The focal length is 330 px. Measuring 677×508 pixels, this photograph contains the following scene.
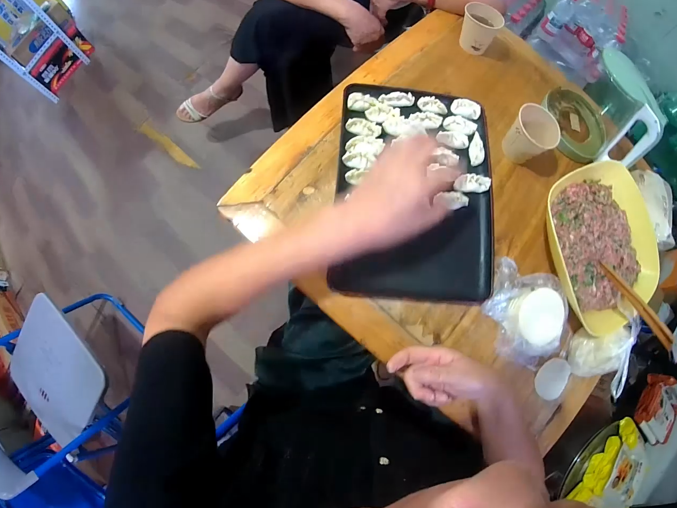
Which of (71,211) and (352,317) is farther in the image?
(71,211)

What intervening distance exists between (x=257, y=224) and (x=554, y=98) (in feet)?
1.816

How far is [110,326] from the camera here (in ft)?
3.390

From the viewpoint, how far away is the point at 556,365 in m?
0.402

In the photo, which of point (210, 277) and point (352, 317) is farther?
point (352, 317)

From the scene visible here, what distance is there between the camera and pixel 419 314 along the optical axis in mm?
429

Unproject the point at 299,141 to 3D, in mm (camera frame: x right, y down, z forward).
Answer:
(-57, -168, 467)

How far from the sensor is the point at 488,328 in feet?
1.407

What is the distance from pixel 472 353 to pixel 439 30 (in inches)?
22.87

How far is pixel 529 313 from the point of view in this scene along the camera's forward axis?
1.277 feet

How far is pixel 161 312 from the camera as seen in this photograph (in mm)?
310

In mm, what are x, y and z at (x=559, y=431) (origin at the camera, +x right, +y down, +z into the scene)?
(384, 303, 406)

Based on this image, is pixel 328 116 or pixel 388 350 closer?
pixel 388 350

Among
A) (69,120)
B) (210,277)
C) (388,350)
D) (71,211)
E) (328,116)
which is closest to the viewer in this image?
(210,277)

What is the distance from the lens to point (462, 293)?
1.442 feet

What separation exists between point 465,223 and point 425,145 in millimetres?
170

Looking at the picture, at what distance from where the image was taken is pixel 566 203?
1.242 feet

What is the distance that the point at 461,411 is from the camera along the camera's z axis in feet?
1.350

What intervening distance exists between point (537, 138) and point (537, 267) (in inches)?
7.88

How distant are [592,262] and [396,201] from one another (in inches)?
11.99

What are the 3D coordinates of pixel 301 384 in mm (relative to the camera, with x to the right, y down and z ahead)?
(-56, 203, 480)

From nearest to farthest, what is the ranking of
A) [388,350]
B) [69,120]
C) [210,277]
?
[210,277], [388,350], [69,120]

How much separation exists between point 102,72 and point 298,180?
5.352ft
